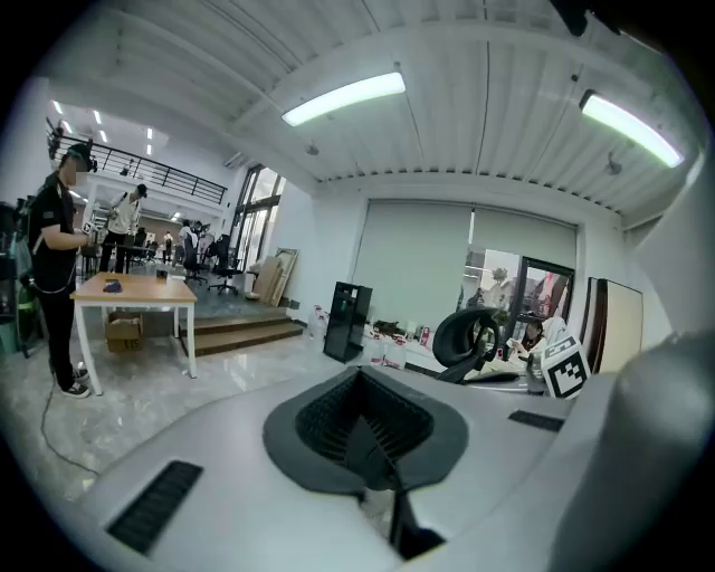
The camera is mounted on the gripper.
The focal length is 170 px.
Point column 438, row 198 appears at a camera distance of 235.7 cm.
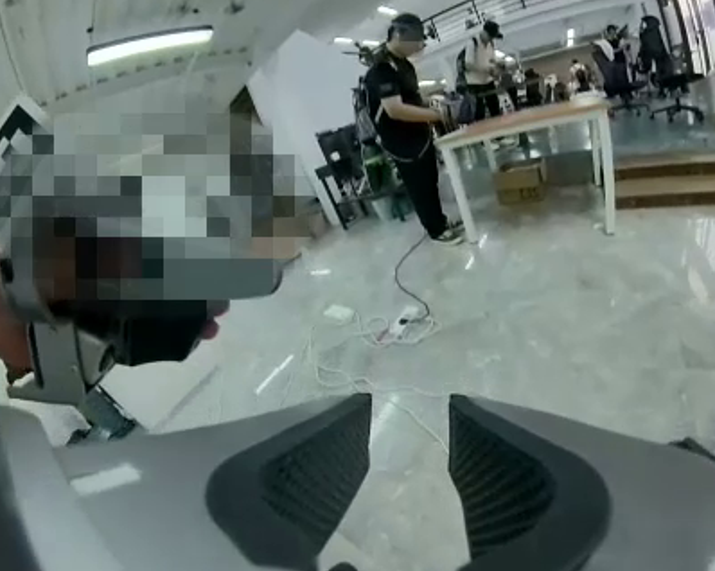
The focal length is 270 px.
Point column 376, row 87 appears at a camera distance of 138.5 cm.
